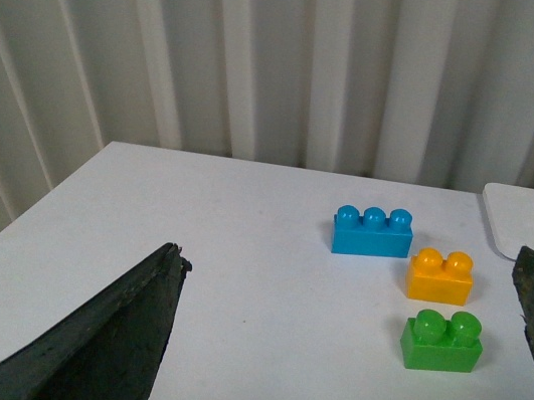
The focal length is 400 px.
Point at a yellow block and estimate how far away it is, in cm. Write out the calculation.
Pixel: (441, 280)
Edge pixels: (407, 271), (472, 280)
Apparent size = sqrt((472 - 407)**2 + (280 - 271)**2) = 66 px
True size ~ 6.8 cm
Distance from the camera = focal length * true size / apparent size = 400 * 6.8 / 66 = 41.2 cm
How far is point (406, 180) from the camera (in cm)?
70.6
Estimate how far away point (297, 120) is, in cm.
70.9
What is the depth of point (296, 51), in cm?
64.5
